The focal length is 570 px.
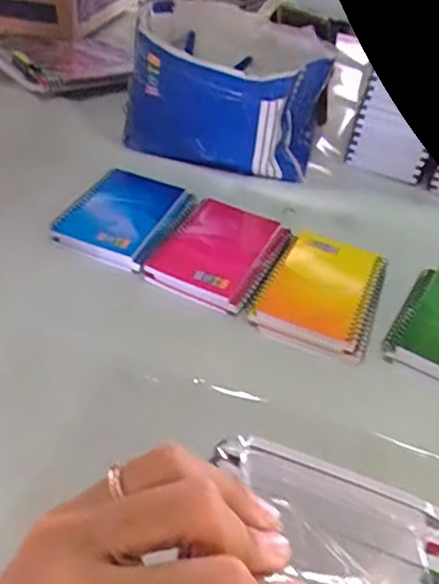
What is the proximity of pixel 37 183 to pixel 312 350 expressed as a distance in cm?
34.7

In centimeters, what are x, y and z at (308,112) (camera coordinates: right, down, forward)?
(9.5, -19.2, 60.4)

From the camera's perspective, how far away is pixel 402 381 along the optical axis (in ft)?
1.422

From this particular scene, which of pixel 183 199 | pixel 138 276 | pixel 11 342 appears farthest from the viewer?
pixel 183 199

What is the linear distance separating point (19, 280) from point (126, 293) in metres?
0.094

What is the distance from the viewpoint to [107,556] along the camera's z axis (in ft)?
0.535

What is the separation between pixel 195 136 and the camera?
0.595 m

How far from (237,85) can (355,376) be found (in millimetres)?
292

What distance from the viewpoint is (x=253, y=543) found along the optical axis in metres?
0.184

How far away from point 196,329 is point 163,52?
0.278 meters

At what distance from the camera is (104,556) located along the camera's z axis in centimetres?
16.3

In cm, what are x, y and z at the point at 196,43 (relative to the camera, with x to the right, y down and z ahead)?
(-2.7, -29.7, 67.5)

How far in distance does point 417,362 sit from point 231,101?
0.978 feet

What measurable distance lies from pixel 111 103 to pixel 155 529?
2.065 ft

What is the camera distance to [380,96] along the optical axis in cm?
61.7

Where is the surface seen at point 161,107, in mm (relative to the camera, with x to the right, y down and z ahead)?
(-61, -193, 591)

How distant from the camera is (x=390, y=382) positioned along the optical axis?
432 mm

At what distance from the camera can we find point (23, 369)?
0.413m

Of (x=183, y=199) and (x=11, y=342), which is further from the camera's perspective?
(x=183, y=199)

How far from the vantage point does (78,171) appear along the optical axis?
2.113 feet

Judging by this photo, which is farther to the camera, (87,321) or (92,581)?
(87,321)

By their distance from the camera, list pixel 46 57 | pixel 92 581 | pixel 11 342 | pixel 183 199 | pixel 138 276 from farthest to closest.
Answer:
pixel 46 57, pixel 183 199, pixel 138 276, pixel 11 342, pixel 92 581

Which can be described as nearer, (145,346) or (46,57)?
(145,346)
